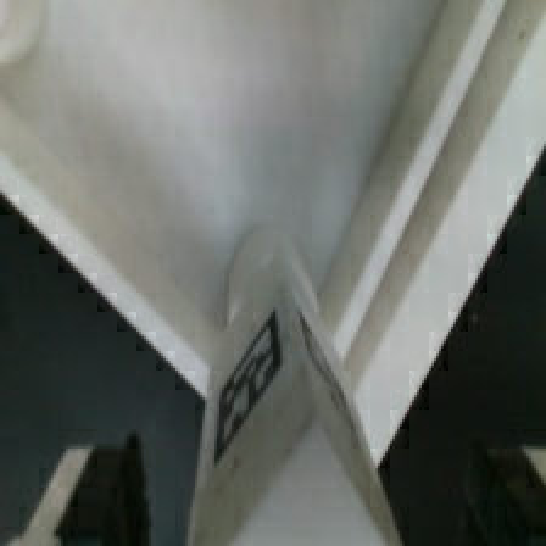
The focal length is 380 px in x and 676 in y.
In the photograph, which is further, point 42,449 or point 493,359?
point 493,359

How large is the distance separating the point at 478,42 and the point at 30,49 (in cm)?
15.8

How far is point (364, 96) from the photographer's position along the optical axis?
156 millimetres

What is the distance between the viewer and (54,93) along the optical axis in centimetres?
14.0

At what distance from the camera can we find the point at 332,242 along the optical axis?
163 mm

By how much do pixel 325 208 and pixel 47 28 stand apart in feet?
0.358

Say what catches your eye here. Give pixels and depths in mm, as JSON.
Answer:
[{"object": "tabletop", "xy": [220, 123], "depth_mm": 150}]

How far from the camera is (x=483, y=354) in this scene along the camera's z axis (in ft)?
0.609

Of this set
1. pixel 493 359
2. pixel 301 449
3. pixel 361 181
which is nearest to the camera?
pixel 301 449

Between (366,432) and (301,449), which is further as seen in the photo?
(366,432)

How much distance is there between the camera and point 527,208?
0.579 ft

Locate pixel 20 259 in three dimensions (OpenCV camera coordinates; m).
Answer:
(-0.099, -0.002, 0.149)

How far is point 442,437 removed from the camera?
190 millimetres

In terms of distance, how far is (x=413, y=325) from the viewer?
14.4cm

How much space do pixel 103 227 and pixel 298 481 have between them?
0.107 metres

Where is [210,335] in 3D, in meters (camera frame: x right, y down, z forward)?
(-0.027, 0.015, 0.154)

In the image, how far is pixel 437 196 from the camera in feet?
0.472

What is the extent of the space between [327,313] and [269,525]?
0.304 feet
